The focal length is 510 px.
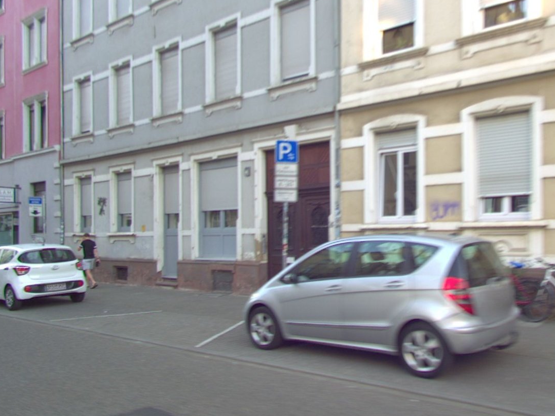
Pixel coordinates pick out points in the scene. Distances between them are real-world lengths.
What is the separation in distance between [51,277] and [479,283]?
10.7m

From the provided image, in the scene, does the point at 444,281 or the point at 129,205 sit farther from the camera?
the point at 129,205

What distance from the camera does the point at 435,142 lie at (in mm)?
10208

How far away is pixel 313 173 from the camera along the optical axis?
1266cm

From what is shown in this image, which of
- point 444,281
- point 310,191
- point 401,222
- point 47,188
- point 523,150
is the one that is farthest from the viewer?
point 47,188

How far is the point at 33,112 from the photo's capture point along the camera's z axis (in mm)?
22823

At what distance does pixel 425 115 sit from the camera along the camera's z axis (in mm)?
10334

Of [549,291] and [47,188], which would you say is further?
[47,188]

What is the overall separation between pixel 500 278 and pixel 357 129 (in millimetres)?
6506

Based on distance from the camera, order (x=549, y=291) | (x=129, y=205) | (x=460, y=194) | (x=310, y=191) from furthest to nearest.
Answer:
(x=129, y=205), (x=310, y=191), (x=460, y=194), (x=549, y=291)

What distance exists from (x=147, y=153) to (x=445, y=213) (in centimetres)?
1058

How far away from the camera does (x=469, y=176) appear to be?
31.7 ft

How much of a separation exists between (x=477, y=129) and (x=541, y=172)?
158 cm

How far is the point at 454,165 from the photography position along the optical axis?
990cm

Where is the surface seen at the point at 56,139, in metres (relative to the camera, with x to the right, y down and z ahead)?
(-8.51, -2.56, 21.38)

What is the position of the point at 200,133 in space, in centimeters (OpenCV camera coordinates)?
(-212, -204, 1506)

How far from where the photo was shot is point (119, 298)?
14476 mm

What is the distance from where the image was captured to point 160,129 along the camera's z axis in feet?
55.0

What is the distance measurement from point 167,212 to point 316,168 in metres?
6.27

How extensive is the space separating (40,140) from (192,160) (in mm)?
10369

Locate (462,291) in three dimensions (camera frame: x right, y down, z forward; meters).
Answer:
(1.97, 0.87, 5.24)

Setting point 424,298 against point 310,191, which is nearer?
point 424,298

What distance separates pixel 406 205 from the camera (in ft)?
44.0
